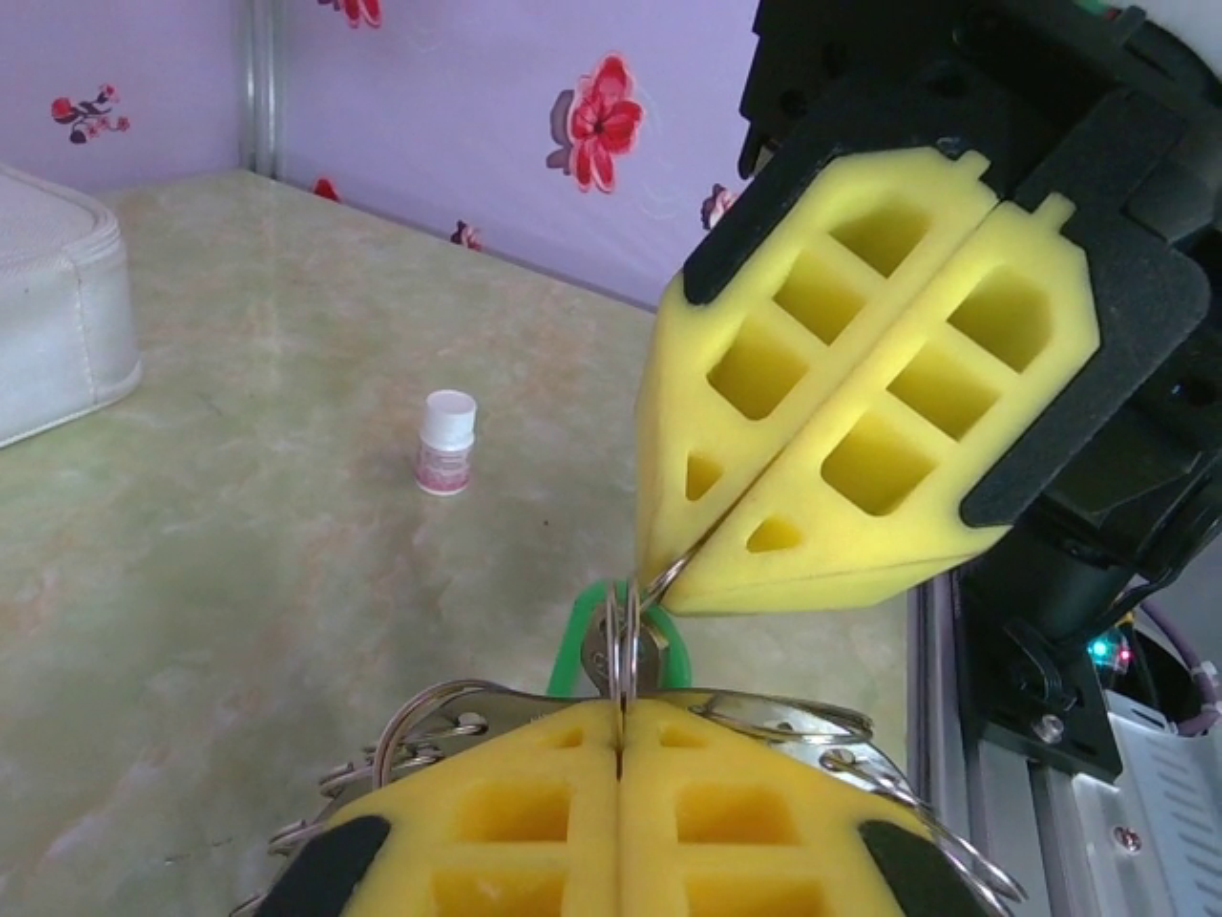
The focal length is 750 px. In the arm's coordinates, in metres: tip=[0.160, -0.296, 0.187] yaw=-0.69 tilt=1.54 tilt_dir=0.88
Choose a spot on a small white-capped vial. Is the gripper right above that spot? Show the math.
Small white-capped vial: pixel (443, 442)
Where the gripper would land: below the image
Gap right in the image ≈ -0.067 m
Gap up in the image ≈ 0.265 m
Image right, in the arm's axes = (cos(yaw), sin(yaw)) = (cos(-0.69), sin(-0.69)) = (0.771, -0.637)
Image up, in the arm's axes = (-sin(yaw), cos(yaw)) = (0.637, 0.771)
Move = gap right × image right + gap up × image up = -0.067 × (0.771, -0.637) + 0.265 × (0.637, 0.771) = (0.117, 0.247) m
New position = tip + move = (0.160, -0.296) + (0.117, 0.247) = (0.277, -0.049) m
Distance to move = √(0.117² + 0.247²) = 0.273 m
Lined up (within 0.02 m)? 0.273 ≥ 0.02, so no
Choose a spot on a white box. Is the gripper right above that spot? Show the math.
White box: pixel (48, 306)
Where the gripper would land: below the image
Gap right in the image ≈ -0.252 m
Gap up in the image ≈ 0.257 m
Image right, in the arm's axes = (cos(yaw), sin(yaw)) = (cos(-0.69), sin(-0.69)) = (0.771, -0.637)
Image up, in the arm's axes = (-sin(yaw), cos(yaw)) = (0.637, 0.771)
Move = gap right × image right + gap up × image up = -0.252 × (0.771, -0.637) + 0.257 × (0.637, 0.771) = (-0.031, 0.359) m
New position = tip + move = (0.160, -0.296) + (-0.031, 0.359) = (0.129, 0.063) m
Distance to move = √((-0.031)² + 0.359²) = 0.360 m
Lined up (within 0.02 m)? 0.360 ≥ 0.02, so no
